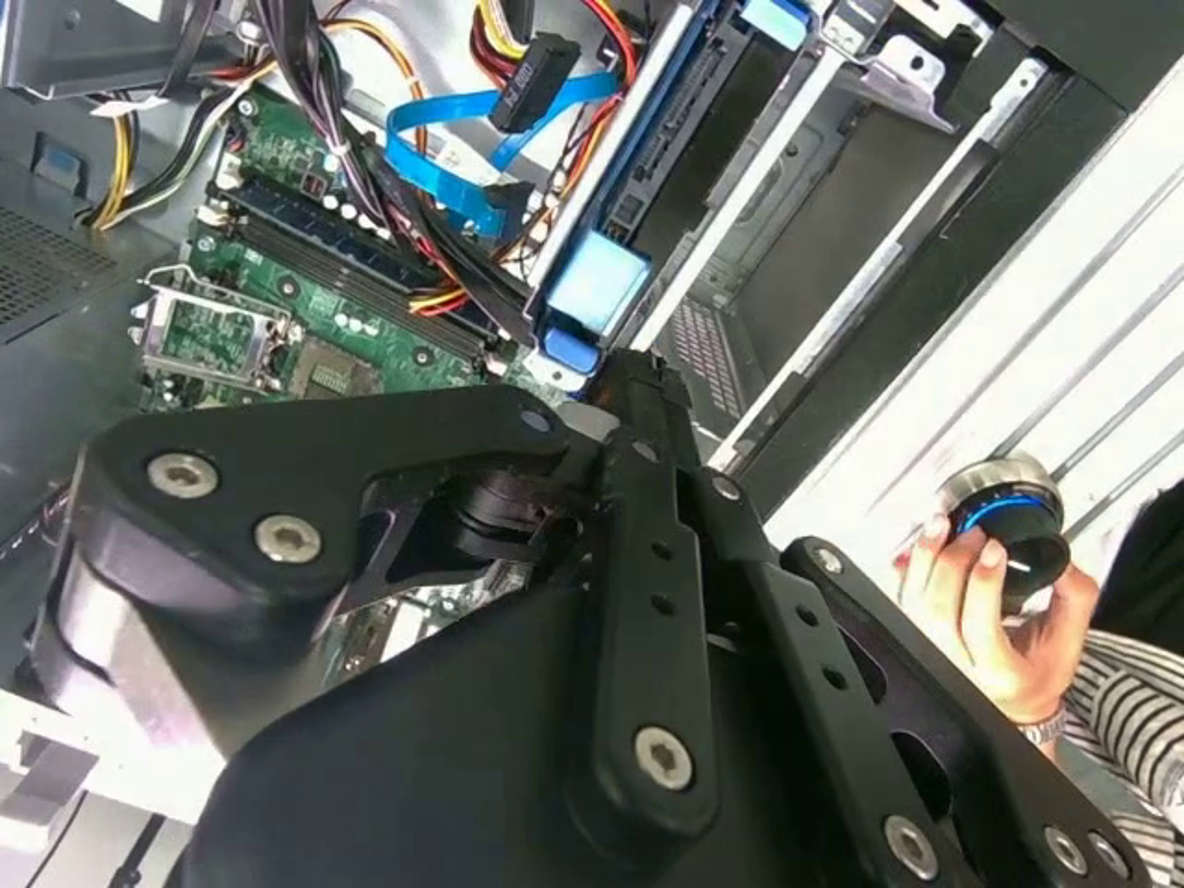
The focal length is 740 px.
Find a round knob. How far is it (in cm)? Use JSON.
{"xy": [1011, 520], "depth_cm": 40.0}
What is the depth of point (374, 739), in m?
0.061
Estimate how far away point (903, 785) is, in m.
0.073
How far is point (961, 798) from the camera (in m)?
0.091
